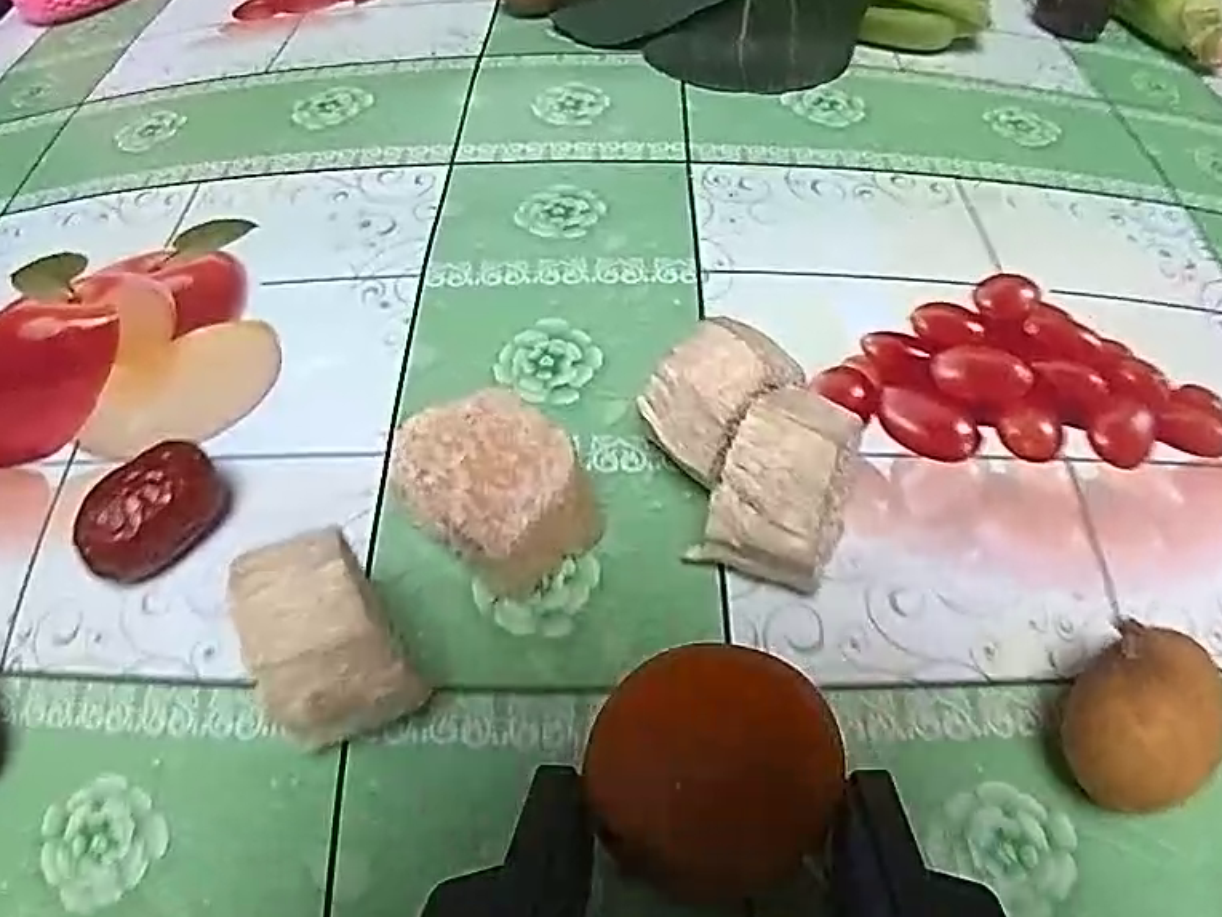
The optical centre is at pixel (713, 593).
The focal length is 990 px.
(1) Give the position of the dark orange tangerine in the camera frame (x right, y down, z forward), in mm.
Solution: (1, 21, 106)
